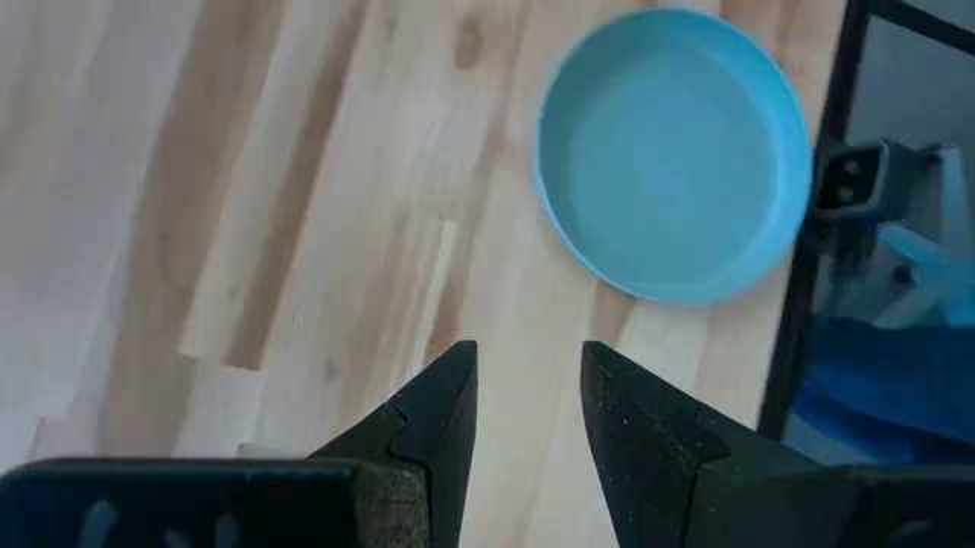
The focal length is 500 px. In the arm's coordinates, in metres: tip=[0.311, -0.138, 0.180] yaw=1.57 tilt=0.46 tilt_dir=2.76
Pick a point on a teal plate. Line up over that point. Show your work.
Teal plate: at (669, 152)
Going straight down, the gripper lands at: (451, 334)
Error right in the image ≈ 0.143 m
Error up in the image ≈ 0.118 m
Image right, in the arm's axes = (cos(yaw), sin(yaw)) = (cos(1.57), sin(1.57)) = (0.001, 1.000)
Image up, in the arm's axes = (-sin(yaw), cos(yaw)) = (-1.000, 0.001)
Move = error right × image right + error up × image up = 0.143 × (0.001, 1.000) + 0.118 × (-1.000, 0.001) = (-0.118, 0.143) m
Goal = tip + move = (0.311, -0.138) + (-0.118, 0.143) = (0.193, 0.005) m
Distance to move = √((-0.118)² + 0.143²) = 0.185 m
Lined up before moving (within 0.02 m)? 0.185 ≥ 0.02, so no
